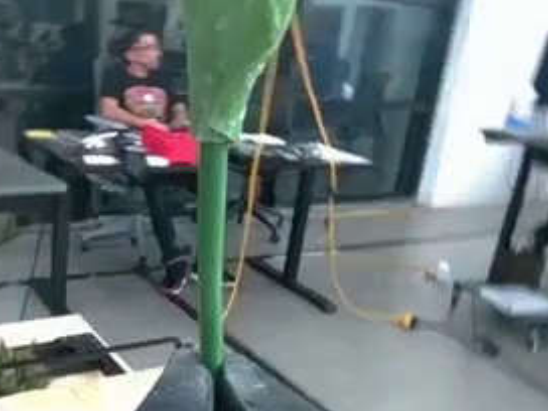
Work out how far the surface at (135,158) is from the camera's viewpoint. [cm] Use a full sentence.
The surface at (135,158) sits 255.8cm from the camera.
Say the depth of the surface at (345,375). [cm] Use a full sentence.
From the lens, the surface at (345,375) is about 282.3cm away.
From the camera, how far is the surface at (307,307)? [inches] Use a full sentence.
The estimated depth of the surface at (307,307) from the camera is 136.7in.
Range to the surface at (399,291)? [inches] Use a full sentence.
The estimated depth of the surface at (399,291) from the camera is 153.0in.
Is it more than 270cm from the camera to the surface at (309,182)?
yes
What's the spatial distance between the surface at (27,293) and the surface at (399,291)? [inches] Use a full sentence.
The straight-line distance between the surface at (27,293) and the surface at (399,291) is 82.4in.
